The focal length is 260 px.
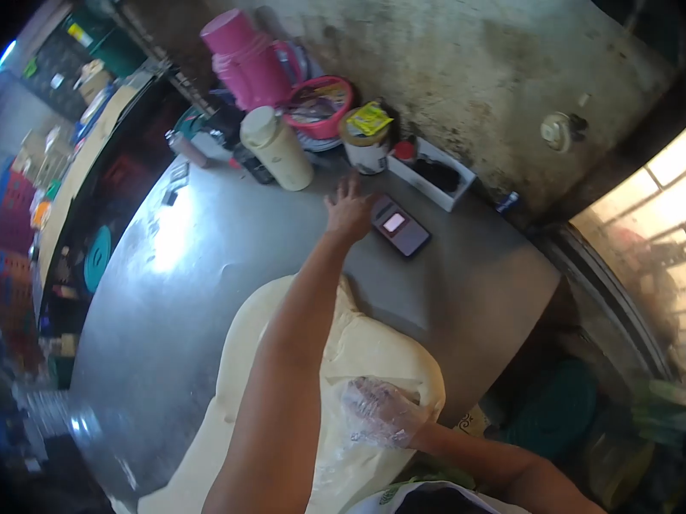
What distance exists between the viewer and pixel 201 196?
697mm

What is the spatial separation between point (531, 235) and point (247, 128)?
64.9 cm

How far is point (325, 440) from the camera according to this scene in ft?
1.52

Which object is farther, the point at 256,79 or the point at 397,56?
the point at 256,79

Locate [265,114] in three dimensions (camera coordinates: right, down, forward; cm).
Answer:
(-14.6, -26.3, 42.2)

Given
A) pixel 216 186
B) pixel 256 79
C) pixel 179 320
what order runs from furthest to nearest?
pixel 216 186
pixel 179 320
pixel 256 79

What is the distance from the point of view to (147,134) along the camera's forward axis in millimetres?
1286

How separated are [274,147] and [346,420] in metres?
0.55

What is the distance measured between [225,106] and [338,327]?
2.561 ft

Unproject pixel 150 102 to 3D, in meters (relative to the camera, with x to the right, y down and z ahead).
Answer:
(-1.374, -1.092, 1.248)

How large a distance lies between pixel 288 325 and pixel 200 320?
1.451 ft

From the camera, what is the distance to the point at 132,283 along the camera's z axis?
688mm

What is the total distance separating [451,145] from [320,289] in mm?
403

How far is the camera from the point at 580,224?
1.249 ft

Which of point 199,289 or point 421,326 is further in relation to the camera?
point 199,289

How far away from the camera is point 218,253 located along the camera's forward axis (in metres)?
0.64

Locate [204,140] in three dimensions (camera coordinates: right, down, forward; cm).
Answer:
(-44.9, -37.6, 70.7)

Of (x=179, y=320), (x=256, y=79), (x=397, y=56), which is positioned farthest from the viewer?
(x=179, y=320)

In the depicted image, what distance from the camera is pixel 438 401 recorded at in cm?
42.9

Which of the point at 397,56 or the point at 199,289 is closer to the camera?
the point at 397,56

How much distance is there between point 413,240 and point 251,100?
50.0 cm

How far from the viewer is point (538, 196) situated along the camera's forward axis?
1.309 feet

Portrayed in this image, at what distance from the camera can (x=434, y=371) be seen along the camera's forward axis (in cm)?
45.3
